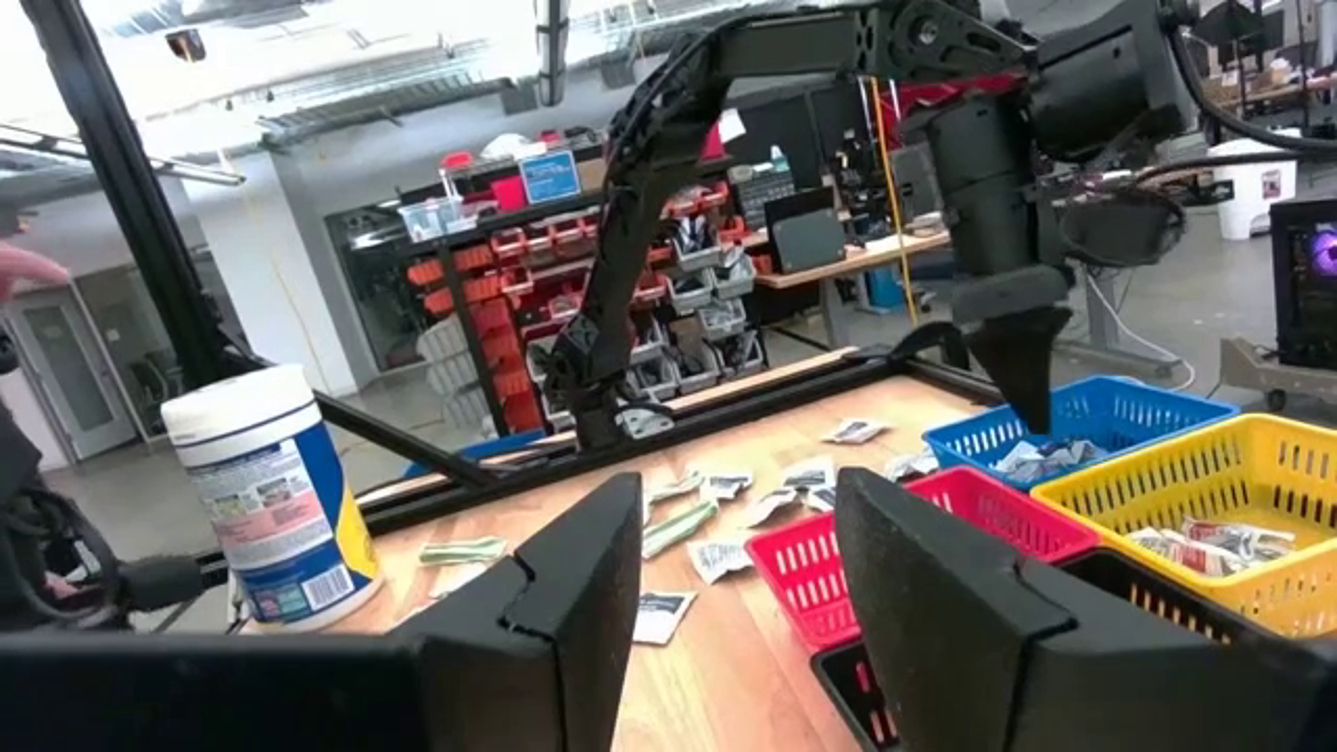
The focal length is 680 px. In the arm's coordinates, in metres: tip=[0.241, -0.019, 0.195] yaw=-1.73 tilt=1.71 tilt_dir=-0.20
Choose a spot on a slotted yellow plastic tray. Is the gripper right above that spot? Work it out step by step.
Slotted yellow plastic tray: pixel (1246, 471)
Spot straight below the gripper: below the picture
Offset right in the picture ≈ 0.286 m
Offset up in the picture ≈ 0.268 m
Picture right, in the arm's axes = (cos(yaw), sin(yaw)) = (cos(-1.73), sin(-1.73)) = (-0.159, -0.987)
Picture up, in the arm's axes = (-sin(yaw), cos(yaw)) = (0.987, -0.159)
Move = offset right × picture right + offset up × picture up = 0.286 × (-0.159, -0.987) + 0.268 × (0.987, -0.159) = (0.219, -0.325) m
Goal = tip + move = (0.241, -0.019) + (0.219, -0.325) = (0.460, -0.344) m
Length of the move = √(0.219² + (-0.325)²) = 0.392 m
Lined up (within 0.02 m)? 0.392 ≥ 0.02, so no
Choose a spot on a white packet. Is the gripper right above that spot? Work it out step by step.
White packet: pixel (661, 608)
Spot straight below the gripper: below the picture
Offset right in the picture ≈ -0.074 m
Offset up in the picture ≈ 0.307 m
Picture right, in the arm's axes = (cos(yaw), sin(yaw)) = (cos(-1.73), sin(-1.73)) = (-0.159, -0.987)
Picture up, in the arm's axes = (-sin(yaw), cos(yaw)) = (0.987, -0.159)
Move = offset right × picture right + offset up × picture up = -0.074 × (-0.159, -0.987) + 0.307 × (0.987, -0.159) = (0.315, 0.024) m
Goal = tip + move = (0.241, -0.019) + (0.315, 0.024) = (0.556, 0.005) m
Length of the move = √(0.315² + 0.024²) = 0.316 m
Lined up (within 0.02 m)? 0.316 ≥ 0.02, so no
